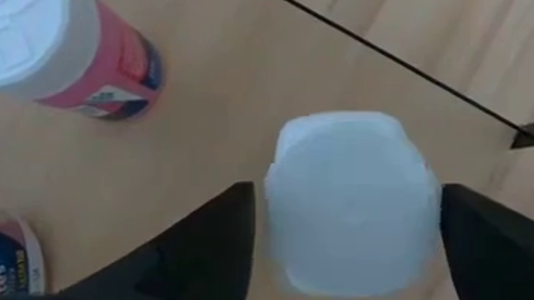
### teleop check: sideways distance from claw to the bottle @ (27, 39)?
8.0 centimeters to the left.

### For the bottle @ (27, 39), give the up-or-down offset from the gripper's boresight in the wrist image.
3.5 centimeters up.

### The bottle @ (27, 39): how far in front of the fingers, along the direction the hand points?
Around 2.0 centimeters.

